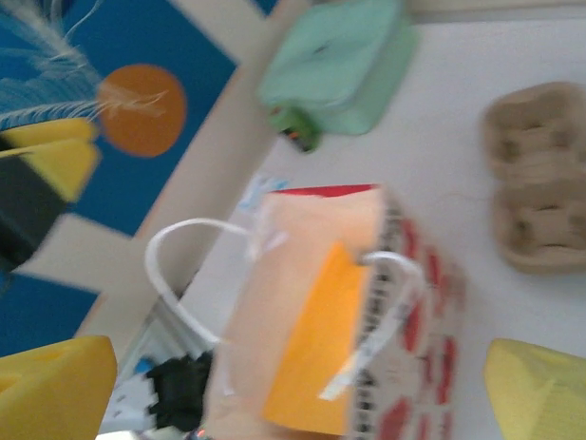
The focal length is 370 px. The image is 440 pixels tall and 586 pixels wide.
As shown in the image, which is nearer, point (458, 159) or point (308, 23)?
point (458, 159)

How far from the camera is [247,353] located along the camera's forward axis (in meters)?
0.317

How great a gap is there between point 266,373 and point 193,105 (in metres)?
0.563

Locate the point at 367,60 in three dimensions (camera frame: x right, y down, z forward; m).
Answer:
(0.118, -0.255, 0.595)

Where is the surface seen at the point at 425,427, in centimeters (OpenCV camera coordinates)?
(12.0, 18.7, 33.2)

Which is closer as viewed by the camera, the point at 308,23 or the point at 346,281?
the point at 346,281

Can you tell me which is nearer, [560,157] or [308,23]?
[560,157]

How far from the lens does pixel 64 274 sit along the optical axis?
678mm

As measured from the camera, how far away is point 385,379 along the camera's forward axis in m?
0.261

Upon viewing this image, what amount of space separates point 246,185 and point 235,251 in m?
0.153

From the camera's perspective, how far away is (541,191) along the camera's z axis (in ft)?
1.276

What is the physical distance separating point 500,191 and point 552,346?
0.555ft

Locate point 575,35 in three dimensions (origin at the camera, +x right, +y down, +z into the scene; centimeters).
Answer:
(38.0, -24.8, 49.9)

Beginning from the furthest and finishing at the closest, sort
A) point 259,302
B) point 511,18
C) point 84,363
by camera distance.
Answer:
point 511,18 > point 259,302 > point 84,363

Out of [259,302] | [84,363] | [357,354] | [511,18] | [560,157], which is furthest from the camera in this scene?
[511,18]

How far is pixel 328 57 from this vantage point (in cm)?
65.7

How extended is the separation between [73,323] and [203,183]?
1.225ft

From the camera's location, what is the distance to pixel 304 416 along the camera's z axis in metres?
0.307

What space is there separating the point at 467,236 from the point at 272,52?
566 mm

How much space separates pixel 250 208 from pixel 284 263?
0.428 meters

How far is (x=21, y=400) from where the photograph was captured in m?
0.065

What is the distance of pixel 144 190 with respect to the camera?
0.719 metres

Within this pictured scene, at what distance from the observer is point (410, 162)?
57.6cm
